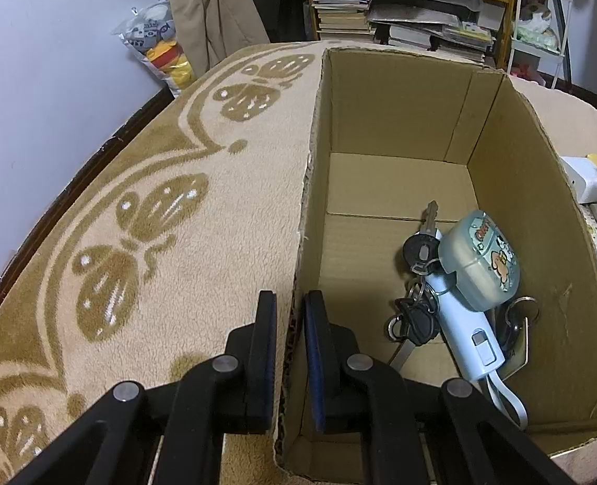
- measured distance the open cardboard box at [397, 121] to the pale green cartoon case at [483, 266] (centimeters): 14.5
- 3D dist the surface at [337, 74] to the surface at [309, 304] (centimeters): 17.7
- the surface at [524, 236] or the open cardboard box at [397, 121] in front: surface at [524, 236]
